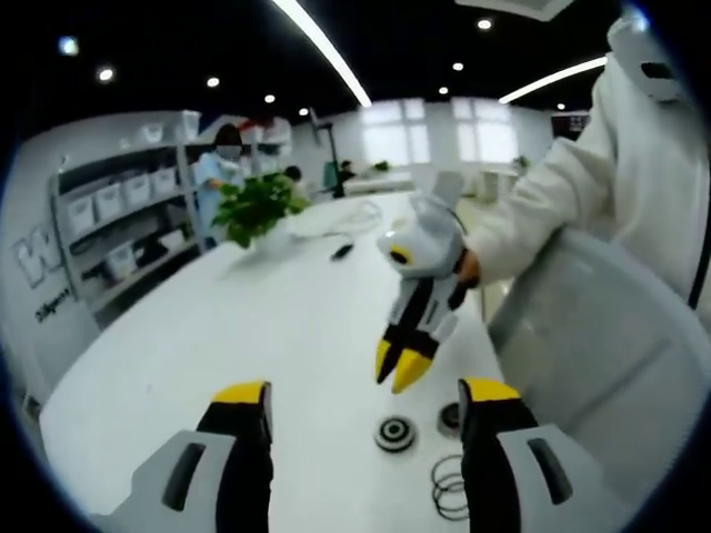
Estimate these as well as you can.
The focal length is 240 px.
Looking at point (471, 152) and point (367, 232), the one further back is point (471, 152).
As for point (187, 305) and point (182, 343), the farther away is point (187, 305).
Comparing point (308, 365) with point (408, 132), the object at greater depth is point (408, 132).
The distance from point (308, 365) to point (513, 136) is 576.4 cm.
